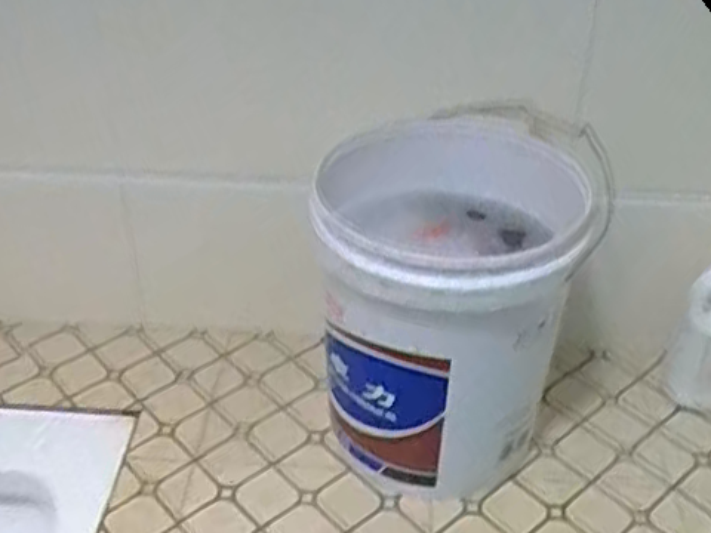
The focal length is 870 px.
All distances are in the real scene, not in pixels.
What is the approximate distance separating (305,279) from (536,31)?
748 mm

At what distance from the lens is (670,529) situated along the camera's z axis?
1027 mm

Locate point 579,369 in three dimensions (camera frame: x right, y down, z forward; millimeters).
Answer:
(304, 139, 1184)

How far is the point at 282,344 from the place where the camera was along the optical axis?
1287mm

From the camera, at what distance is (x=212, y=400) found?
3.870 ft

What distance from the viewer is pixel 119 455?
1.13 m

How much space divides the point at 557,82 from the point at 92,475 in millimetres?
774

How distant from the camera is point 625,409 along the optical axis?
1.17 meters

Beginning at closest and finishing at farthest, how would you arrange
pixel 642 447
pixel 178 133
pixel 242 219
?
pixel 178 133
pixel 642 447
pixel 242 219

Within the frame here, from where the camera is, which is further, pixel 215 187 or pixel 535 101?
pixel 215 187

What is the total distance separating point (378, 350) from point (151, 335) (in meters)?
0.47

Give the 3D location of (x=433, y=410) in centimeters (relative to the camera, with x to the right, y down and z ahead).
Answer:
(8.7, 16.1, 97.2)

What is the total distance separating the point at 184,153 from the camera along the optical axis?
1.08m

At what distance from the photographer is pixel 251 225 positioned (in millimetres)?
1386

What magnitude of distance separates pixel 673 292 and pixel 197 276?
0.79m

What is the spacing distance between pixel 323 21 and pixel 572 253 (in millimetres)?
337

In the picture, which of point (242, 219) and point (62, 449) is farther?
point (242, 219)

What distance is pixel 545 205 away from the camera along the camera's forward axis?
1.14 meters

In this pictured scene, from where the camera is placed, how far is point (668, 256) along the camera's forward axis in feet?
3.75

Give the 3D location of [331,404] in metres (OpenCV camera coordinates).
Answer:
(-0.032, 0.183, 1.152)

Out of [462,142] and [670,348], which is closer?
[462,142]

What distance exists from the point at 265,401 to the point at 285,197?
0.30m

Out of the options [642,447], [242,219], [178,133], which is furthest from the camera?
[242,219]
